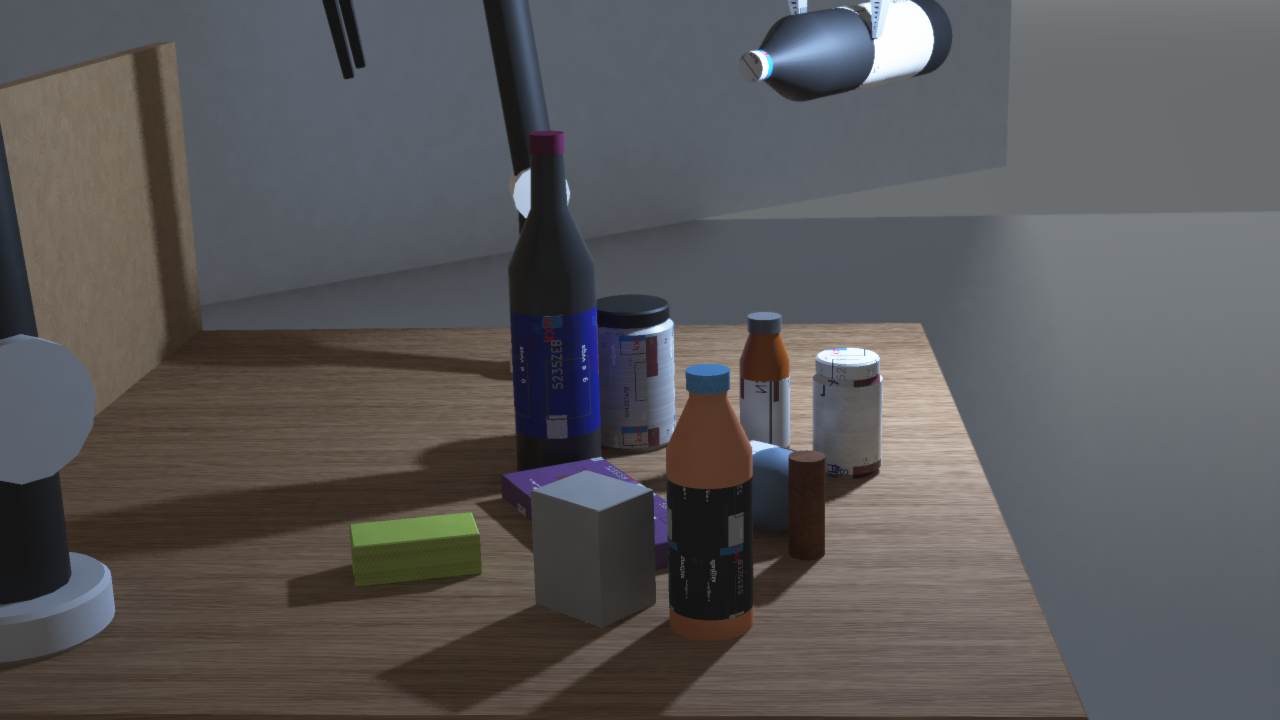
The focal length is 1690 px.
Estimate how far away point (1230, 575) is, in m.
2.782
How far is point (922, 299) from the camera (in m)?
4.679
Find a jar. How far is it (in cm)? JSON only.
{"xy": [848, 412], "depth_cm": 145.0}
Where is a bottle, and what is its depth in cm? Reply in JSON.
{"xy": [709, 513], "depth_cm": 113.8}
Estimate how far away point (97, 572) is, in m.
1.217
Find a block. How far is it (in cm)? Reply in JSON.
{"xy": [415, 549], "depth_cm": 126.9}
